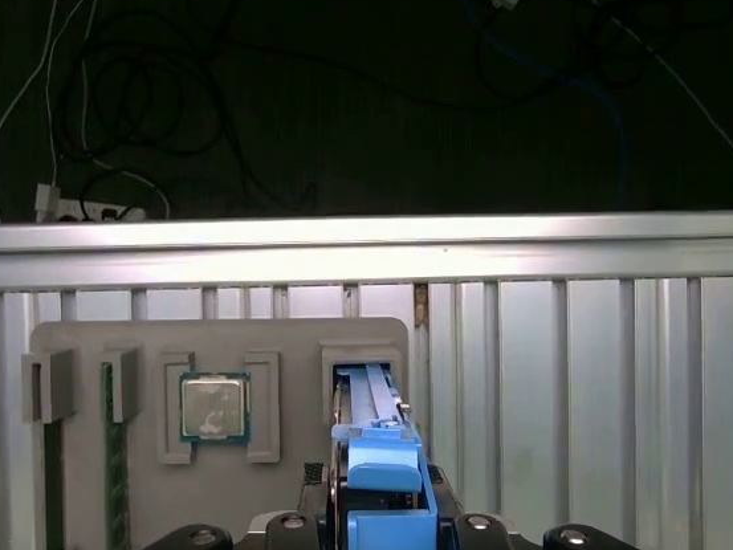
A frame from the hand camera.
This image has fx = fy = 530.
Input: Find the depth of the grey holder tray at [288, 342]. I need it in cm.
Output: 28.5 centimetres.
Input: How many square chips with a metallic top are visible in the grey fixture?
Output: One chip
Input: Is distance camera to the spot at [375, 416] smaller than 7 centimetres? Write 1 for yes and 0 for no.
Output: 0
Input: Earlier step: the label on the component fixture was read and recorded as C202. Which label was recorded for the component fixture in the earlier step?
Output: C202
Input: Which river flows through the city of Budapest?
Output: The Danube
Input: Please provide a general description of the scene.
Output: A gripper with bright blue parts reaches toward a grey fixture resting on a ribbed, silvery metal surface. The fixture holds several components in upright supports. Beyond the metal edge is a dark area with loose cables and a white power strip.
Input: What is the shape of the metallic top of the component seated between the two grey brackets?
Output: Roughly square with rounded corners
